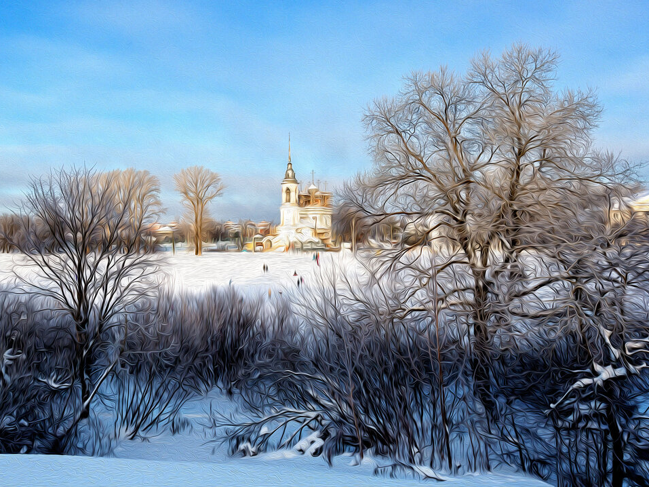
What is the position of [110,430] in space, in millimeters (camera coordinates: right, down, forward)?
(-5939, 5171, 11110)

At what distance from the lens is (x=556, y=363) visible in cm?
1037

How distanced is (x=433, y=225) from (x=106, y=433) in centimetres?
1067

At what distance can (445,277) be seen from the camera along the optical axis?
10.3 m

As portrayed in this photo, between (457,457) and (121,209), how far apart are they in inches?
441

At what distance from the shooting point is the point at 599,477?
860cm

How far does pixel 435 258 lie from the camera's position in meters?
10.8

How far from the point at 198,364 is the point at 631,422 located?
12.1 m

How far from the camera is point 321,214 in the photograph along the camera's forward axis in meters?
64.7

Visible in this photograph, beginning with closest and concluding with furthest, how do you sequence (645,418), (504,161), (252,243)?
(645,418) → (504,161) → (252,243)

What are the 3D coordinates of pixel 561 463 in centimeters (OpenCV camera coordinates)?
(475, 445, 881)

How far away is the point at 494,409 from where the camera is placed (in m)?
10.4

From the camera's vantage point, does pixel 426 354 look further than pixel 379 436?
Yes

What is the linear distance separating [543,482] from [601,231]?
465 centimetres

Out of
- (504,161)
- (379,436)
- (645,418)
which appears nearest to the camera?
(645,418)

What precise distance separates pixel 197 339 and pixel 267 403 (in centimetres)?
459

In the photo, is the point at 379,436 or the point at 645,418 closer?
the point at 645,418

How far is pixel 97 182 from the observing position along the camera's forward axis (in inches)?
470

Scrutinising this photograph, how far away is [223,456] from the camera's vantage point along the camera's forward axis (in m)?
10.2

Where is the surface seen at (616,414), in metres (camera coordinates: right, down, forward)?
(5.61, 3.31, 8.51)

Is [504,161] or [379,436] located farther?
[504,161]

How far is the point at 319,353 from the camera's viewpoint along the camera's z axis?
11458 millimetres

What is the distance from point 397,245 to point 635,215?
5033 mm
